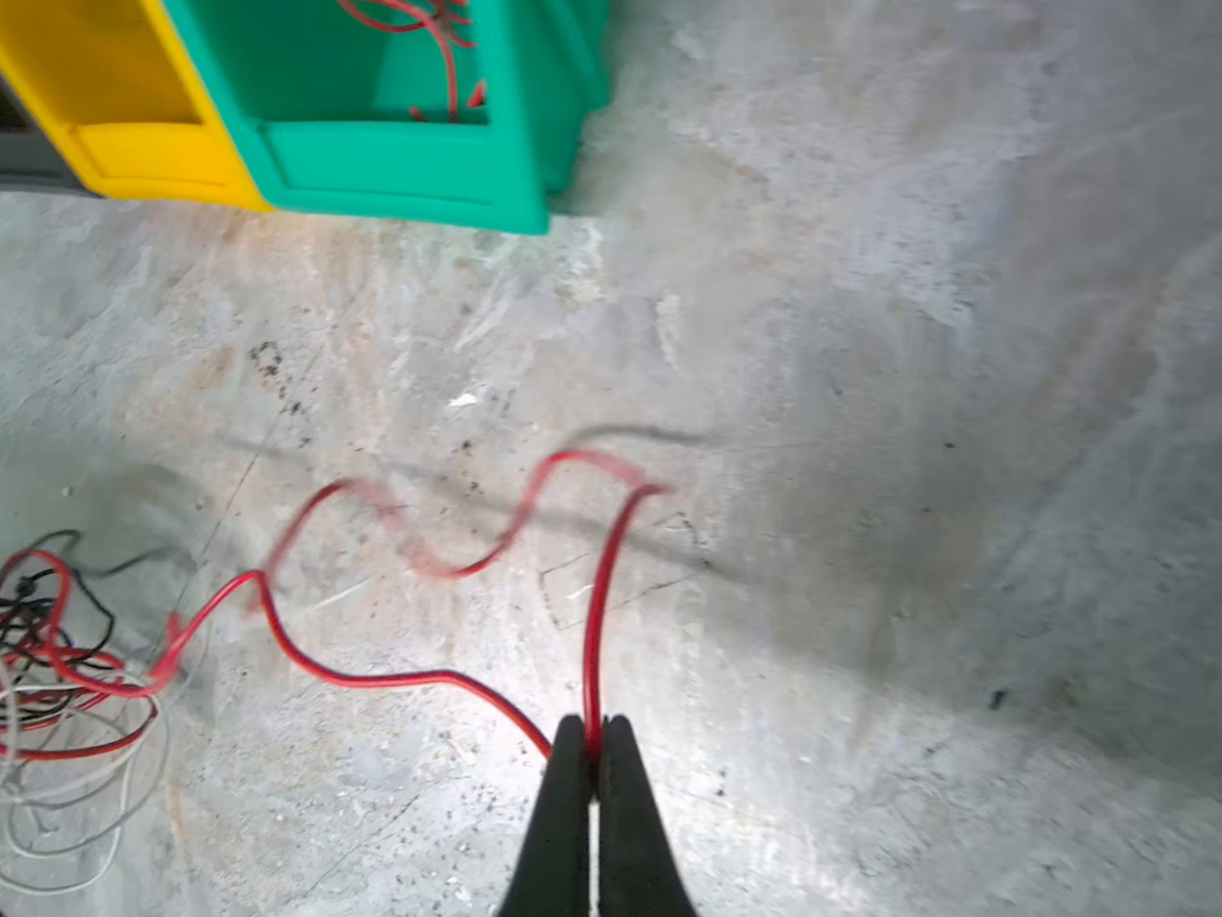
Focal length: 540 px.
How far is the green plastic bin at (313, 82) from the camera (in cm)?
17.9
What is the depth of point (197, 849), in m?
0.227
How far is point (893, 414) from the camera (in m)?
0.149
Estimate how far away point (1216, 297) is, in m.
0.127
